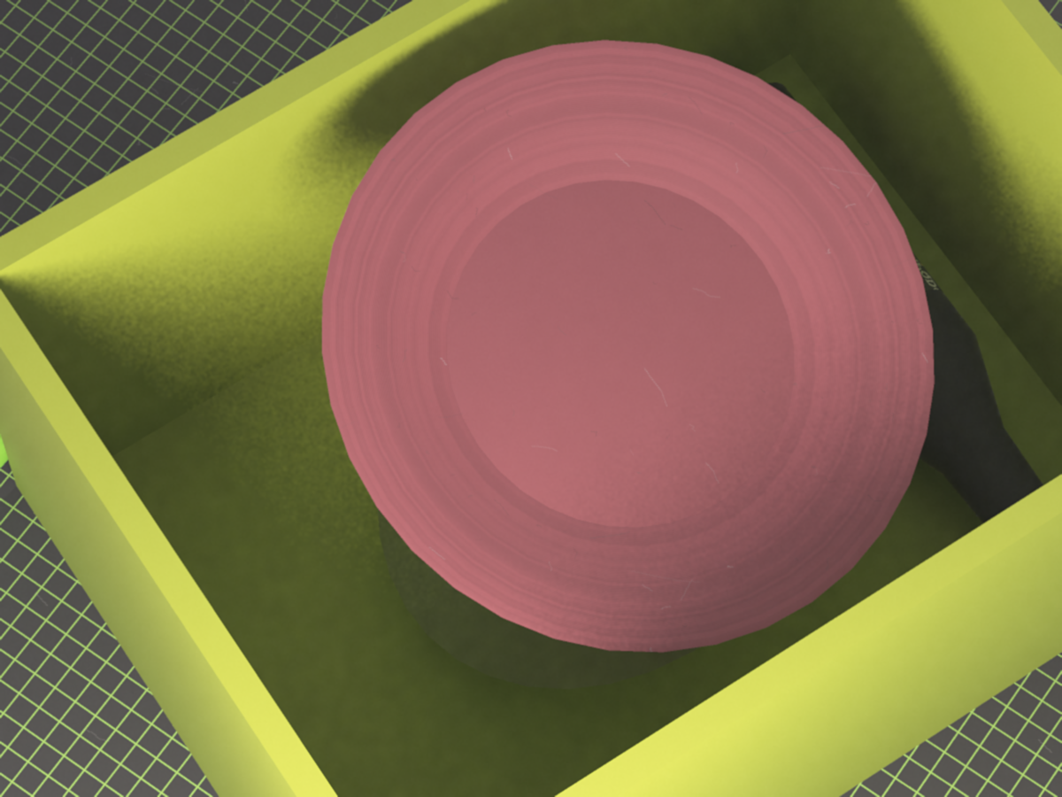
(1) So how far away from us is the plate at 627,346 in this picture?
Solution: ~1.40 m
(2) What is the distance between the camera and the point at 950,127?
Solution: ~1.52 m
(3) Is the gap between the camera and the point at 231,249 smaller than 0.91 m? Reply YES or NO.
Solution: NO
